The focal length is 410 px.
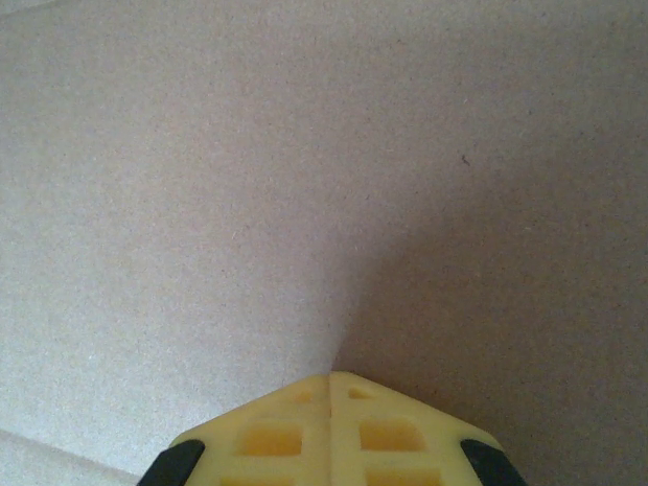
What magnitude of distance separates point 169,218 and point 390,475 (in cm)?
8.4

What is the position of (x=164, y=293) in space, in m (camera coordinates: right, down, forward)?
(-0.044, 0.014, 0.113)

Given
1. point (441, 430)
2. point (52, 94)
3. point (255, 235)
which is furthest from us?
point (52, 94)

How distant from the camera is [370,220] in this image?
9.0 centimetres

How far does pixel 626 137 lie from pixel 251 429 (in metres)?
0.082

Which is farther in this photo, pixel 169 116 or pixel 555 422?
pixel 169 116

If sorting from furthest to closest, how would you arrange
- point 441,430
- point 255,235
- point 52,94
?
point 52,94, point 255,235, point 441,430

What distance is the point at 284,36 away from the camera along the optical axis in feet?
0.315

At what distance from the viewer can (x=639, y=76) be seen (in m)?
0.071

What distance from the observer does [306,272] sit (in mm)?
97

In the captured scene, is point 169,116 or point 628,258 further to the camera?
point 169,116

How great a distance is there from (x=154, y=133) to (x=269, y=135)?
0.119 ft

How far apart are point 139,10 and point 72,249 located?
0.073 metres

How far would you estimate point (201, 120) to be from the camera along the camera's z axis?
0.106 metres

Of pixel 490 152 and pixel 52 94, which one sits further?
pixel 52 94

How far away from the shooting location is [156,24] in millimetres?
110

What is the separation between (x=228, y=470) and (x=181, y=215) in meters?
0.070

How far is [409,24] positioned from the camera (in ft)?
0.279

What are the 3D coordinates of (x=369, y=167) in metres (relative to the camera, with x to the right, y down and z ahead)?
(0.010, -0.016, 0.090)

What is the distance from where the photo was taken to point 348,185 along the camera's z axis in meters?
0.092

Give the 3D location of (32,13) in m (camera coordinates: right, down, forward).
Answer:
(-0.092, -0.073, 0.129)

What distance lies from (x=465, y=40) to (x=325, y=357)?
0.241ft

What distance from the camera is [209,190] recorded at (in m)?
0.106
